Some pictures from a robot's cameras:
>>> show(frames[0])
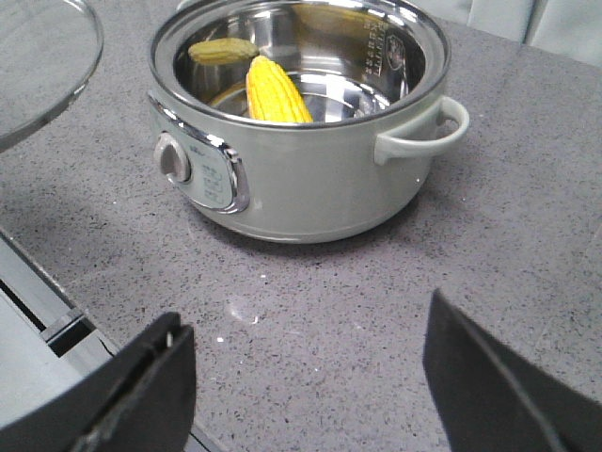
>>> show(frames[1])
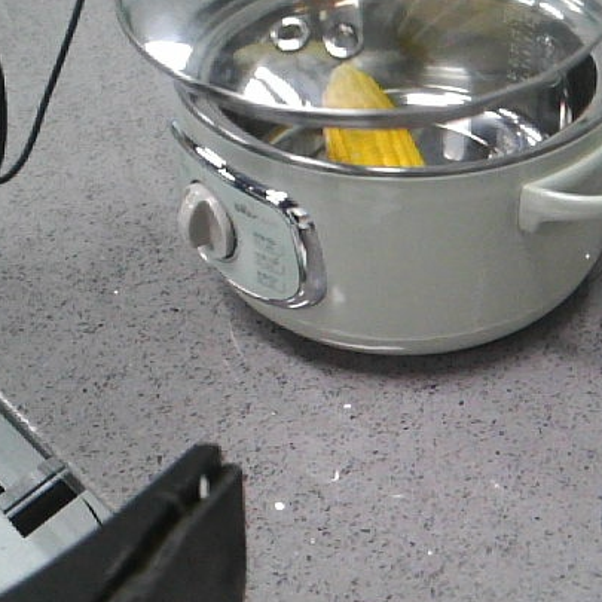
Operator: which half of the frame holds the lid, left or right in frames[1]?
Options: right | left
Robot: right
